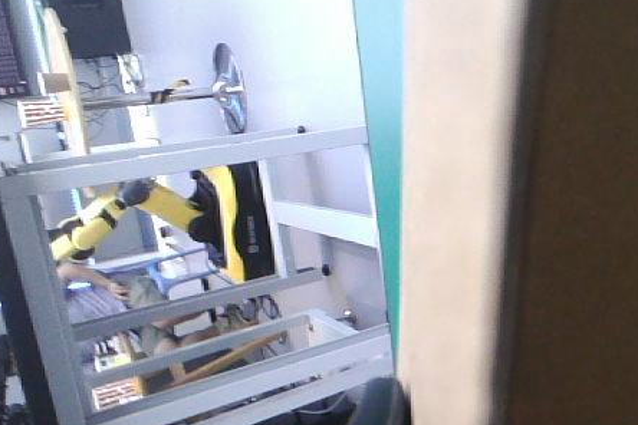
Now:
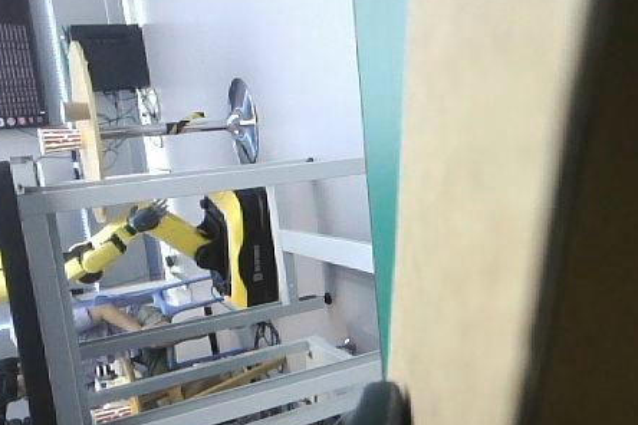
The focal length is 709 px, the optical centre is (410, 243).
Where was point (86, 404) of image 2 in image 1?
[85, 390]
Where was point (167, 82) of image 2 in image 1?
[149, 48]
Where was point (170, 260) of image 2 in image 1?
[163, 231]
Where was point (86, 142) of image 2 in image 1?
[69, 114]
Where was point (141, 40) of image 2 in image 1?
[120, 5]
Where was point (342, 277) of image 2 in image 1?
[340, 249]
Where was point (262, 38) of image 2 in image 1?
[246, 0]
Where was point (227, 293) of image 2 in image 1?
[223, 266]
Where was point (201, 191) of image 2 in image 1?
[191, 168]
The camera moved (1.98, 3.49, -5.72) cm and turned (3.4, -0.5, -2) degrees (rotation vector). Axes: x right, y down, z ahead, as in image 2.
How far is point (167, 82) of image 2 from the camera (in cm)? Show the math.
Same point in image 1: (149, 48)
Lens distortion: small
Corrected for the turn = (149, 48) rotated by (-3.4, 0.5, 2) degrees = (166, 84)
Disparity in y = 84 - 82 = 2 px, too small to triangulate
Depth by eye ≈ 489.9 cm
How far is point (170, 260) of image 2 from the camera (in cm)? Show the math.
Same point in image 1: (163, 231)
Lens distortion: small
Corrected for the turn = (163, 231) rotated by (-3.4, 0.5, 2) degrees = (170, 265)
Disparity in y = 265 - 260 = 5 px, too small to triangulate
Depth by eye ≈ 458.4 cm
